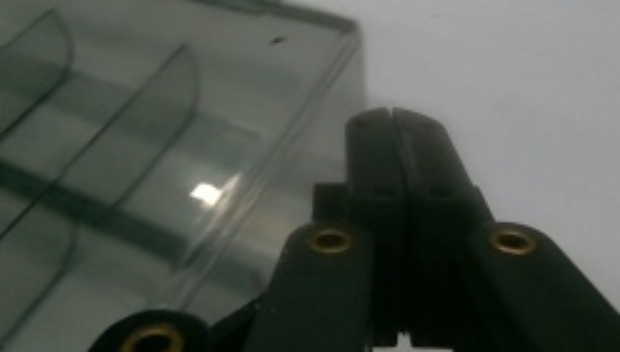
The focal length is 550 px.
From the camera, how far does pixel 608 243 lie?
0.14 metres

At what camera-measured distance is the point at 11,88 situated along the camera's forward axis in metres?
0.20

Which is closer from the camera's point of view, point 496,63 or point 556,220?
point 556,220

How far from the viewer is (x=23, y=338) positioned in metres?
0.13

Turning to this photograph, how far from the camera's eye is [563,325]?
0.06 meters

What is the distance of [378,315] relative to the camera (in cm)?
7.8

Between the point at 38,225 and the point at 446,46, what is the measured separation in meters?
0.15

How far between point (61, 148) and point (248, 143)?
0.06 m

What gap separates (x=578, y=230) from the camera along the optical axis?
0.15 m

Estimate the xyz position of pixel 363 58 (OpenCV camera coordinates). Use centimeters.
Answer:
(2.0, -4.4, 19.8)

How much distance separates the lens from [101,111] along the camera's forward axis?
0.18m

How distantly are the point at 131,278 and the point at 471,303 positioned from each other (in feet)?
0.31

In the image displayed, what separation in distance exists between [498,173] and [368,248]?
103 millimetres

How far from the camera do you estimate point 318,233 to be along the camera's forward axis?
0.07m

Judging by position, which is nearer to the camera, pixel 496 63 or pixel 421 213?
pixel 421 213

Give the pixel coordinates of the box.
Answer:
(53, 203)

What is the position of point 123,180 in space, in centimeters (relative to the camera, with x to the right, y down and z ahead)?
(-5.5, 0.1, 16.6)

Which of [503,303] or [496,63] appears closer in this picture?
[503,303]
